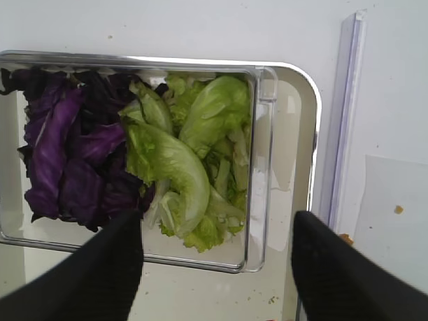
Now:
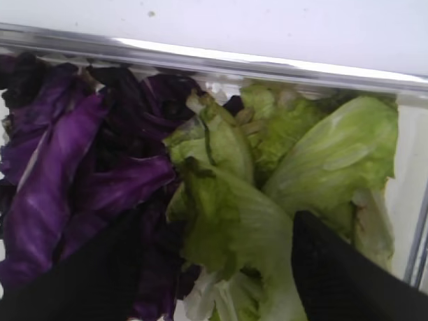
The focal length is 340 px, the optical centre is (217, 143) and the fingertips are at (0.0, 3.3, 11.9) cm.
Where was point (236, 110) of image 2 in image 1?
[163, 92]
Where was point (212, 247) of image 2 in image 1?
[142, 165]
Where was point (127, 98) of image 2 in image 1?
[97, 90]
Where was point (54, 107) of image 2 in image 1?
[53, 97]
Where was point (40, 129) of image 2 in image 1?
[46, 110]
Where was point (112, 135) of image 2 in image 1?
[90, 113]
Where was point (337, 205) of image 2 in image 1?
[217, 141]
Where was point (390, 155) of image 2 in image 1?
[243, 109]
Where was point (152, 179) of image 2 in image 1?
[116, 137]
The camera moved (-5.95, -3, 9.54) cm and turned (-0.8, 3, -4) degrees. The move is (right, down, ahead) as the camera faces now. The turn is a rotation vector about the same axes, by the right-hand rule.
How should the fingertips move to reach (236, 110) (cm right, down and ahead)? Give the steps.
Match in image 1: (163, 92)
Lens distortion: small
With the camera's turn undone = (163, 92) rotated by (0.8, -3, 4) degrees = (148, 82)
Disparity in x = 148 − 236 = -88 px
Pixels from centre = 148 − 217 = -69 px
Depth = (focal length × move right − pixels from centre × move ahead) / disparity = (340 × (-5.95) − (-69) × 9.54) / (-88) = (-2023 − (-658.26)) / (-88) = -1364.74 / (-88) = 15.5 cm
Right of the camera = (x − centre x) × depth / focal length = (236 − 217) × 15.5 / 340 = 0.9 cm
Down from the camera = (y − centre y) × depth / focal length = (110 − 143) × 15.5 / 340 = -1.5 cm
From the fingertips = (right, down, depth) − fingertips = (0.9, -1.5, 15.5) − (0.0, 3.3, 11.9) = (0.9, -4.8, 3.6) cm
Between the fingers? no
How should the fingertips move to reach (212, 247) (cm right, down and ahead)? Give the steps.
Match in image 1: (142, 165)
Lens distortion: small
With the camera's turn undone = (142, 165) rotated by (0.8, -3, 4) degrees = (122, 155)
Disparity in y = 155 − 247 = -92 px
Pixels from centre = 155 − 143 = 12 px
Depth = (focal length × move down − pixels from centre × move ahead) / disparity = (340 × (-3) − 12 × 9.54) / (-92) = (-1020 − 114.48) / (-92) = -1134.48 / (-92) = 12.3 cm
Right of the camera = (x − centre x) × depth / focal length = (212 − 217) × 12.3 / 340 = -0.2 cm
Down from the camera = (y − centre y) × depth / focal length = (247 − 143) × 12.3 / 340 = 3.8 cm
From the fingertips = (right, down, depth) − fingertips = (-0.2, 3.8, 12.3) − (0.0, 3.3, 11.9) = (-0.2, 0.5, 0.4) cm
Between the fingers? yes
